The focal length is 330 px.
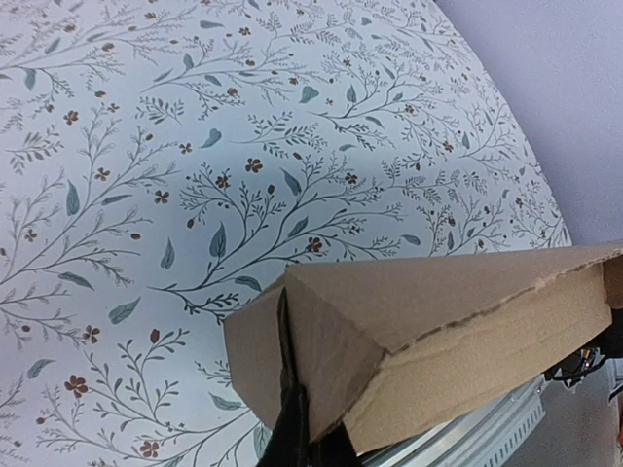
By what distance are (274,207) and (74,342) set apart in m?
0.216

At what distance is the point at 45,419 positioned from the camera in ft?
0.589

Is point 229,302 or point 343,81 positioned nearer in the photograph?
point 229,302

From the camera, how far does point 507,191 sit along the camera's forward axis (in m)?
0.455

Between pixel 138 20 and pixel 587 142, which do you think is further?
pixel 587 142

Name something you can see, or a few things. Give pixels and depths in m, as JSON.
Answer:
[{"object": "box", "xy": [448, 311], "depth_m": 0.061}]

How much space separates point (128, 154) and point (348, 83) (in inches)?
10.96

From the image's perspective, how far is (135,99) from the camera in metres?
0.292

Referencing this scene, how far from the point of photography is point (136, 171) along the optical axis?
0.893 ft

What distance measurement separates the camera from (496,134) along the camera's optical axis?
0.494 m

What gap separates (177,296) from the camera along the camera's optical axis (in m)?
0.255

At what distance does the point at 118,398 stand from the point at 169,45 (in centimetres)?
36.9

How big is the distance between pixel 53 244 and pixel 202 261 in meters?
0.137

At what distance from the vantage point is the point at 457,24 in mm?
642

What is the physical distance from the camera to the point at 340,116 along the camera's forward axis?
1.225 ft

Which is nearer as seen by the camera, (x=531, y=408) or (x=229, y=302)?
(x=229, y=302)

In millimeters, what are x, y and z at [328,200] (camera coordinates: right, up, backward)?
(20, 28, -332)

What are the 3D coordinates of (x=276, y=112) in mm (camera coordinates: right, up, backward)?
(-34, 126, -344)
